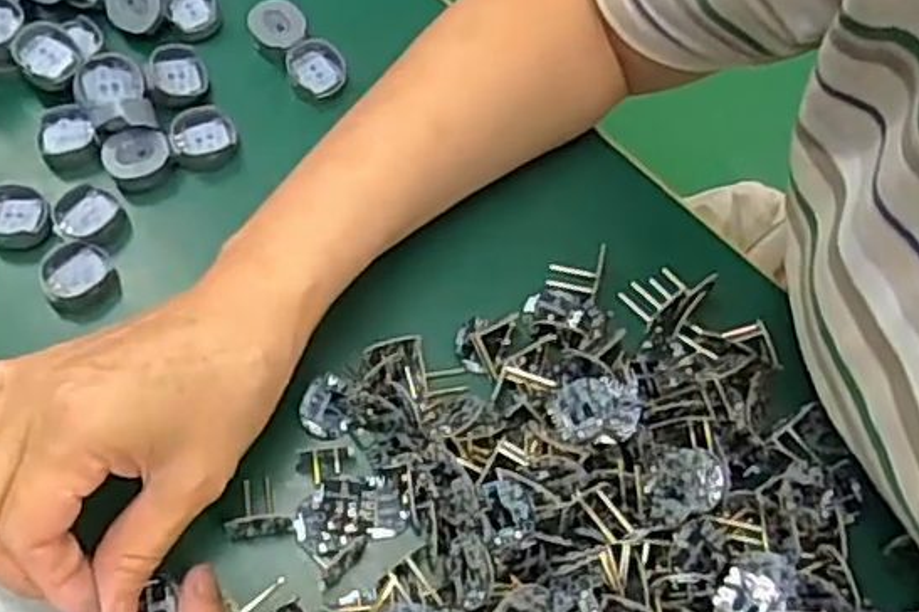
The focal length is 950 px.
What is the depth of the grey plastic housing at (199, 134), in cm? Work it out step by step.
Opposite edges: (167, 138), (238, 138)
True span ≈ 3.2 cm
Apparent span = 238 - 167 = 71 px
Depth = focal length * true span / apparent span = 950 * 3.2 / 71 = 42.8 cm
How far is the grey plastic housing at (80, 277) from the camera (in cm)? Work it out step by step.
Opposite edges: (40, 280), (120, 280)
True span ≈ 3.4 cm
Apparent span = 120 - 40 = 80 px
Depth = focal length * true span / apparent span = 950 * 3.4 / 80 = 40.4 cm
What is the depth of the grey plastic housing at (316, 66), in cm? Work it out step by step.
Opposite edges: (316, 38), (316, 101)
True span ≈ 3.0 cm
Apparent span = 101 - 38 = 63 px
Depth = focal length * true span / apparent span = 950 * 3.0 / 63 = 45.2 cm
